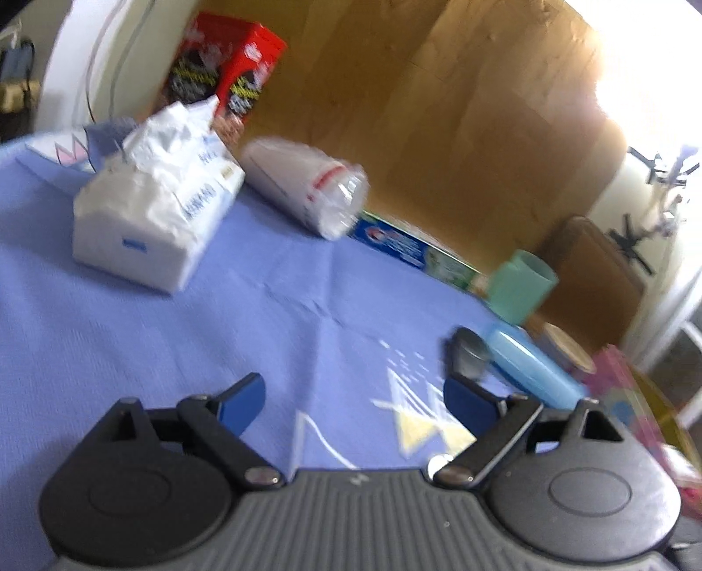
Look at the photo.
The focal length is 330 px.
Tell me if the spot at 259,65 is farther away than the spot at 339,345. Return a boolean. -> True
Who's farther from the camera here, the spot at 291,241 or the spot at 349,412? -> The spot at 291,241
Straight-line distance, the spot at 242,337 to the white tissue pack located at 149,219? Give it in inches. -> 3.5 in
